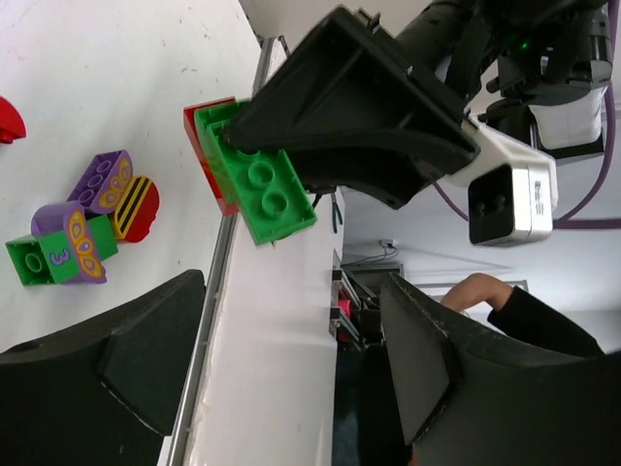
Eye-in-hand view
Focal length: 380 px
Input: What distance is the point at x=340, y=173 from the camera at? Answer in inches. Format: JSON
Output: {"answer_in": 9.8}
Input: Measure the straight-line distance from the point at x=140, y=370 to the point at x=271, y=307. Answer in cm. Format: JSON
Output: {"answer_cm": 54.7}
